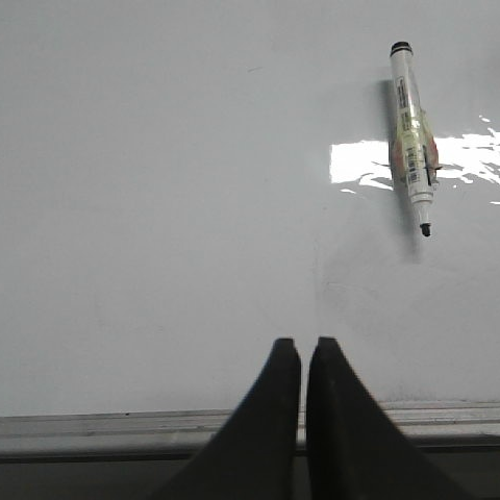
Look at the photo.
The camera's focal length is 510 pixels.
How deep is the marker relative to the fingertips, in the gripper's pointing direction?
21.7 cm
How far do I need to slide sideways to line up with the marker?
right: 7.1 cm
